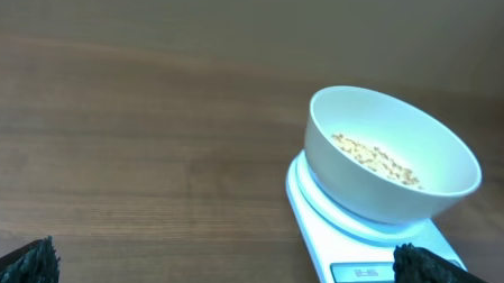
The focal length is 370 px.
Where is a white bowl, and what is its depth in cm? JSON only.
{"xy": [355, 111], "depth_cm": 42.1}
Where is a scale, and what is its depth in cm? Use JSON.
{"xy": [350, 243], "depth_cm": 33.1}
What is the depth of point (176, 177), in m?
0.380
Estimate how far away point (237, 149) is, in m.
0.443
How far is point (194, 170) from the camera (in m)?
0.396
